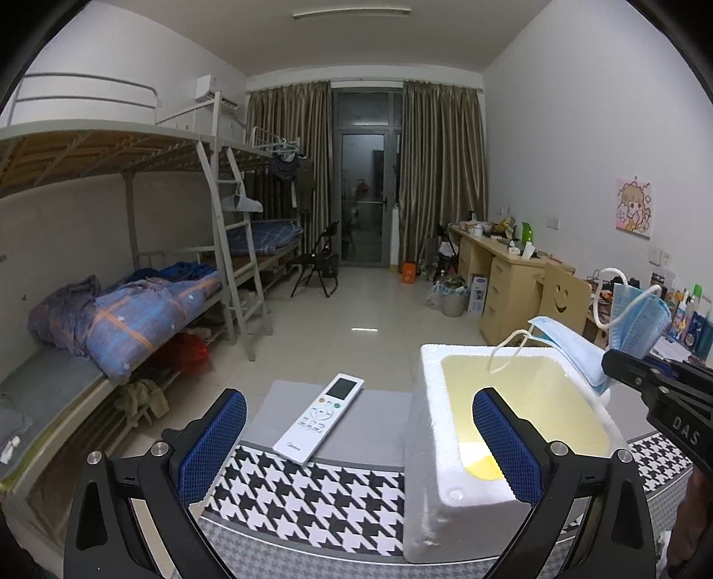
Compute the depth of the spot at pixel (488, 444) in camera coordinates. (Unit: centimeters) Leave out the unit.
9.0
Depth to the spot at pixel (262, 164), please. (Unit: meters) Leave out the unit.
2.635
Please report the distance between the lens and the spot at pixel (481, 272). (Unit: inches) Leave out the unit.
95.3
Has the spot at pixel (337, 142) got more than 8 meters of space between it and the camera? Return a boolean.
False
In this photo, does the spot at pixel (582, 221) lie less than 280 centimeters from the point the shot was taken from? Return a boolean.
True
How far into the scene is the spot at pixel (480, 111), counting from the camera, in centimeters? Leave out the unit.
278.2
